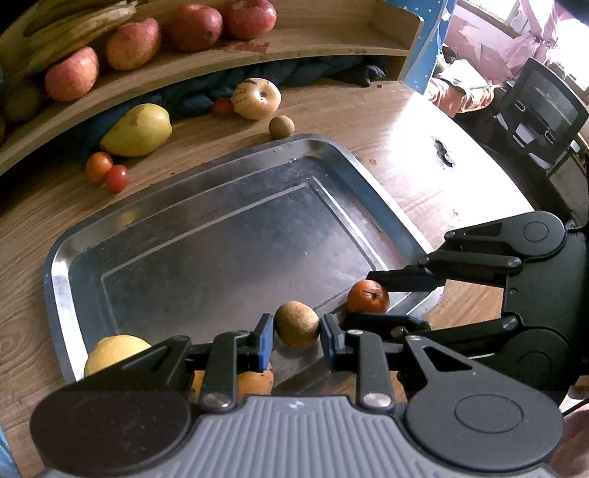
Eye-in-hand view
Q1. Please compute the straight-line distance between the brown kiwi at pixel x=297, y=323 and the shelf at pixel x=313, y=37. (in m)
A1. 0.366

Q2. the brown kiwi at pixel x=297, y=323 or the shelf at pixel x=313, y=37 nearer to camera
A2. brown kiwi

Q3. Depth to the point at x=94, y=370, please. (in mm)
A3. 106

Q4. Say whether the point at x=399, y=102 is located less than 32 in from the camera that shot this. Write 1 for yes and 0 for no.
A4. 1

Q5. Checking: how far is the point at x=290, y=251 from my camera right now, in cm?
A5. 21.1

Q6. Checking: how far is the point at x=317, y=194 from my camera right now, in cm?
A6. 24.0

